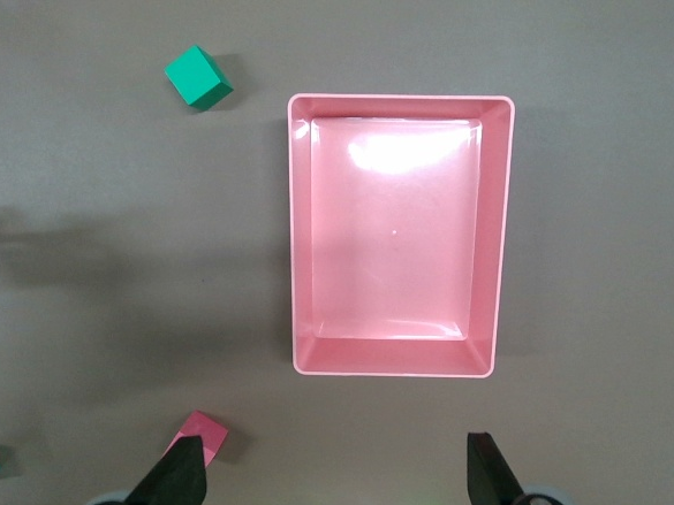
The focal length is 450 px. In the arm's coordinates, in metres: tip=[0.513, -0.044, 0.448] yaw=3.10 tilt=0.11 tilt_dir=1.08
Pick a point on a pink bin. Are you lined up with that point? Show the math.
Pink bin: at (498, 230)
Going straight down, the gripper lands at: (369, 252)
Error right in the picture ≈ 0.148 m
Error up in the picture ≈ 0.038 m
Picture right, in the arm's axes = (cos(yaw), sin(yaw)) = (cos(3.10), sin(3.10)) = (-0.999, 0.042)
Picture up, in the arm's axes = (-sin(yaw), cos(yaw)) = (-0.042, -0.999)
Move = error right × picture right + error up × picture up = 0.148 × (-0.999, 0.042) + 0.038 × (-0.042, -0.999) = (-0.149, -0.032) m
Target = tip + move = (0.513, -0.044) + (-0.149, -0.032) = (0.364, -0.076) m
Distance to move = √((-0.149)² + (-0.032)²) = 0.152 m
Lined up (within 0.02 m)? 0.152 ≥ 0.02, so no
